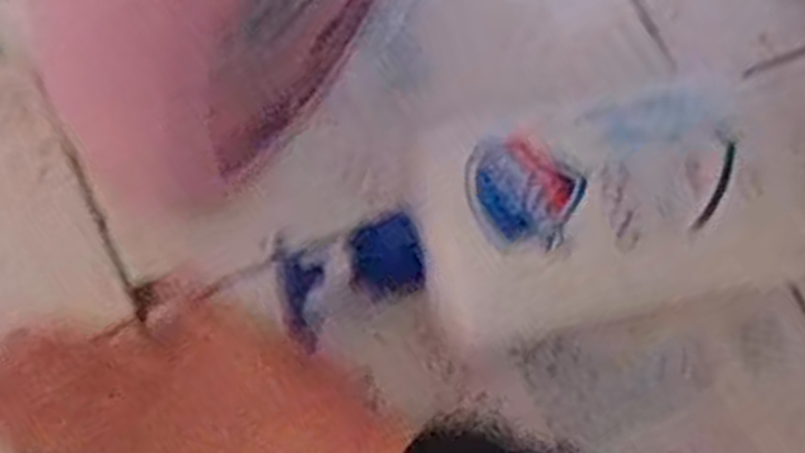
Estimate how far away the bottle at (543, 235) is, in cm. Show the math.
Edges: (274, 285), (789, 164)
Actual size ≈ 20.3 cm
Size in pixels = √((789 - 274)² + (285 - 164)²) = 529 px
Focal length ≈ 1100 px
Depth = focal length × actual size / size in pixels = 1100 × 20.3 / 529 = 42.2 cm
